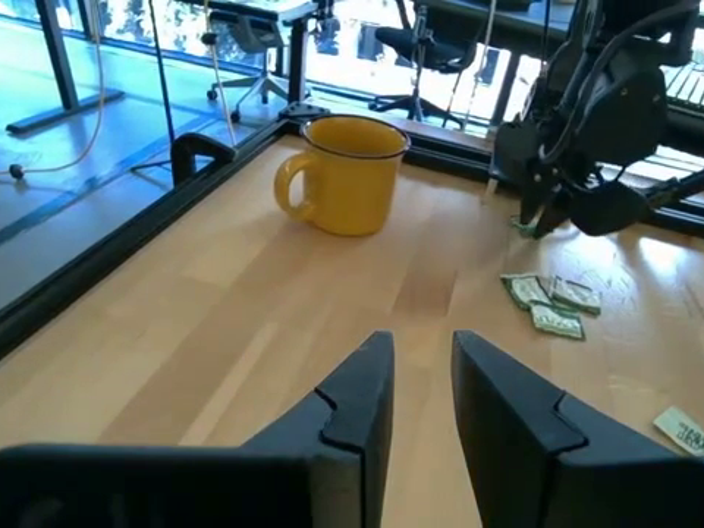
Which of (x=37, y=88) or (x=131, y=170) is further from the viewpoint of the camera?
(x=37, y=88)

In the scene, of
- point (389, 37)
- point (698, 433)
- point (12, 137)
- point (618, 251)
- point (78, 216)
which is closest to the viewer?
point (698, 433)

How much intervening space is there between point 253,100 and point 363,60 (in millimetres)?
864

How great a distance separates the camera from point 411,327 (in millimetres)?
406

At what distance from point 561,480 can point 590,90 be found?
411mm

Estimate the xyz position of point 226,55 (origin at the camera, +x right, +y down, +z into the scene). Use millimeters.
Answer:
(-829, -1384, 3170)

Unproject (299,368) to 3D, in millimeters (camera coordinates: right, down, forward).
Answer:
(-39, 79, 356)

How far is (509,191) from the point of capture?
64.7 centimetres

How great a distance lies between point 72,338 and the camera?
35.4 cm

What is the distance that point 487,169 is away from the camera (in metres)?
0.648

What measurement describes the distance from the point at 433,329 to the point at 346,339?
0.078 metres

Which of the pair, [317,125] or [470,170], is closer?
[317,125]

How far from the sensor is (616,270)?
0.521 meters

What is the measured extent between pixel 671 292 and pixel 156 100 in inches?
122.63

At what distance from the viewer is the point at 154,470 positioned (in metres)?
0.035

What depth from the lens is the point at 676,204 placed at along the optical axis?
2.092 feet

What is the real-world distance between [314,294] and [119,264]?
0.577 ft

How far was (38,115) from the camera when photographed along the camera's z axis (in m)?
2.543

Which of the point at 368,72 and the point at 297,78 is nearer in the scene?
the point at 297,78

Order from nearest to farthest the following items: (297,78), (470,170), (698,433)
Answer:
(698,433) → (470,170) → (297,78)

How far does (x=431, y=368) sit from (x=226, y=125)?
2.609 m

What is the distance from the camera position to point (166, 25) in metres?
3.380

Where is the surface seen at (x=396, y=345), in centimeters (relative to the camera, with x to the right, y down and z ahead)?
(3.7, 6.7, 38.8)
